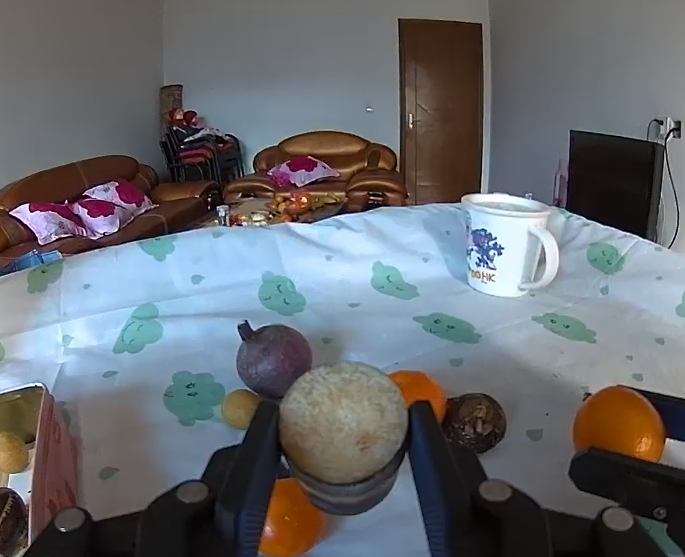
Operator: Report the depth value at the spot at pixel (29,73). Roughly is fine.
Robot: Roughly 7 feet.
Operator: I need to know: is the white mug at (505,248) over 0.6 feet from the camera?
Robot: Yes.
Operator: What distance separates the spot at pixel (309,97) from the camera? Roughly is fine.
Robot: Roughly 13 feet.
Operator: Quick check: how far is the spot at pixel (269,20) from the purple fruit at (273,359)? Roughly is fine.
Robot: Roughly 15 feet.
Operator: Please compare the dark brown fruit at (476,419) and the purple fruit at (273,359) and say which is nearer to the camera.
Robot: The dark brown fruit.
Operator: What depth does the camera see the spot at pixel (627,113) at? Roughly is fine.
Robot: Roughly 5 feet.
Operator: Can you estimate how far the spot at pixel (547,51) is from the white mug at (505,248)? Roughly is fine.
Robot: Roughly 10 feet.
Operator: So how much further back is the spot at pixel (547,51) than the spot at pixel (114,291), then? Roughly is fine.
Robot: Roughly 7 feet.
